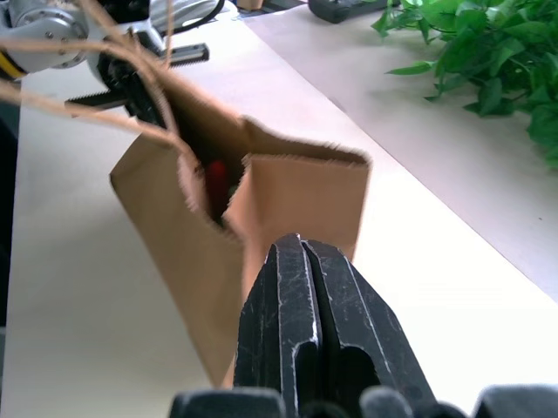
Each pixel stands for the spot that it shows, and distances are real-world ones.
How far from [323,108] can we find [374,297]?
366 mm

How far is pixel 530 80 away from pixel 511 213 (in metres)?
0.167

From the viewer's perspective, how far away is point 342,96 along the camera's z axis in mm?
423

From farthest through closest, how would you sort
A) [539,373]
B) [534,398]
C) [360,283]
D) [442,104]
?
[442,104], [539,373], [360,283], [534,398]

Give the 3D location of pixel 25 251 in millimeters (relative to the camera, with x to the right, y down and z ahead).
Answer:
(-210, 35, 287)

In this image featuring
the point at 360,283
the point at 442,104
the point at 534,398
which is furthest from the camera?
the point at 442,104

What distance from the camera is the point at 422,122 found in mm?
382

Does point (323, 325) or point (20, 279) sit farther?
point (20, 279)

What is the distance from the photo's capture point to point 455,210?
11.97 inches

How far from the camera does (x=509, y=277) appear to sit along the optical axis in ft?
0.847

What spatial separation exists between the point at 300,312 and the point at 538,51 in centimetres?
42.4

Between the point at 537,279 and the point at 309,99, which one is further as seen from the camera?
the point at 309,99

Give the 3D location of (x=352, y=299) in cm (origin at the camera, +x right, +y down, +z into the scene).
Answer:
(1.5, 1.7, 6.6)

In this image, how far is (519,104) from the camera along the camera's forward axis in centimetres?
38.7

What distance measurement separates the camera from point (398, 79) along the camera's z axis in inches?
17.45

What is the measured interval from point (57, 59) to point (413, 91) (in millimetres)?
382

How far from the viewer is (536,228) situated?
0.288 m

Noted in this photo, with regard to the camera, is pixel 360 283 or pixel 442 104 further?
pixel 442 104

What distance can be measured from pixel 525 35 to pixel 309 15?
1.235 ft

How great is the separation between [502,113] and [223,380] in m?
0.400

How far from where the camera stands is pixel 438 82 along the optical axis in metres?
0.430

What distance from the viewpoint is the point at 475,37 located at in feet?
1.270

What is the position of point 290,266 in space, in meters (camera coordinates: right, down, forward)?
(0.003, 0.012, 0.071)
